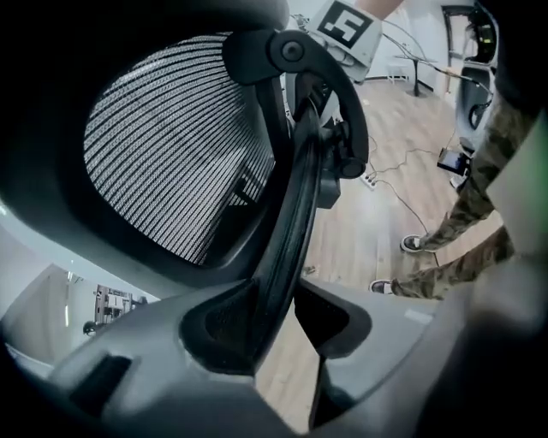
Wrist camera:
From the lens, the point at (x=353, y=284) is about 69 cm away.
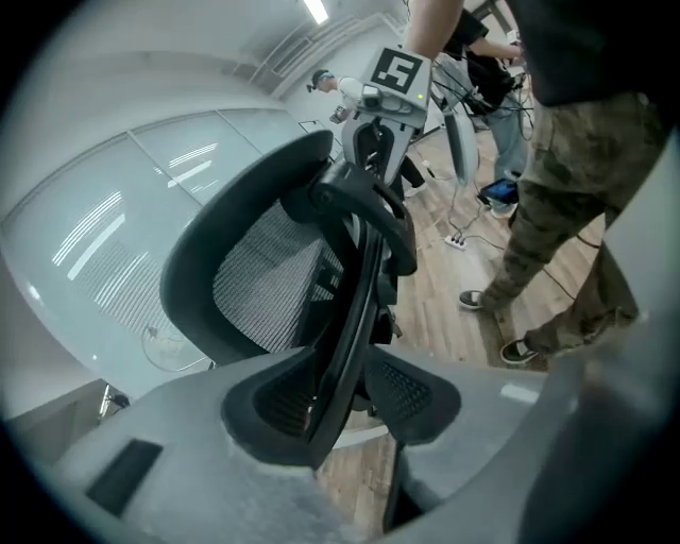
From the lens, the point at (x=456, y=277) is about 91 cm away.
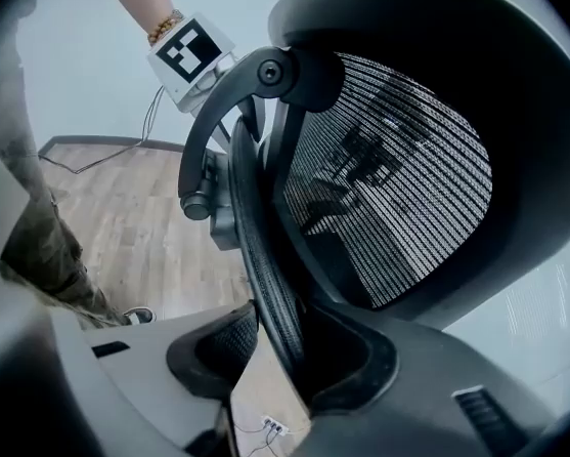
From the lens, the point at (x=165, y=140) is about 121 cm away.
